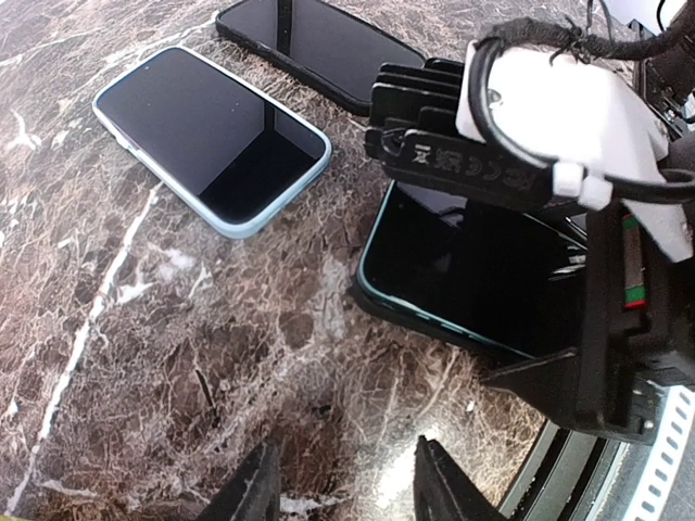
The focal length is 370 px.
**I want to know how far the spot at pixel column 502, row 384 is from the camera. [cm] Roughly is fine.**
Looks like 14 cm.

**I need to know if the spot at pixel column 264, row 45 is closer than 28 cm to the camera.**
Yes.

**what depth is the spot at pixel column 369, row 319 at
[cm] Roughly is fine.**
Approximately 17 cm.

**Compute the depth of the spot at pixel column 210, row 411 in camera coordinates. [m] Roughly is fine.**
About 0.15 m.

